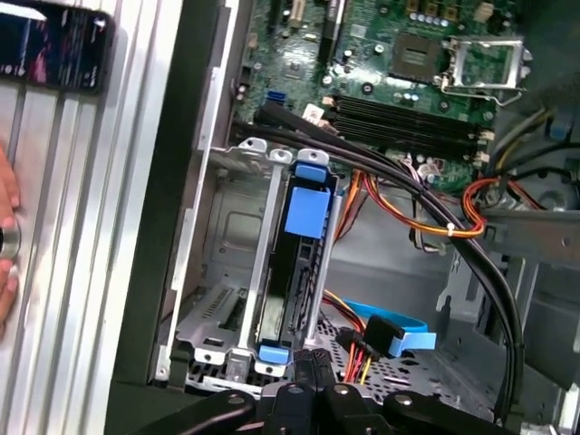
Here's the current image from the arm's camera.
If a sheet slid horizontally across the camera's lens and covered the processor chip near [415, 53] before the phone, which side did it come in from, right or left?
right
If this photo were mirrored left-to-right, would the processor chip near [415, 53] then appear to the left of the phone?
yes
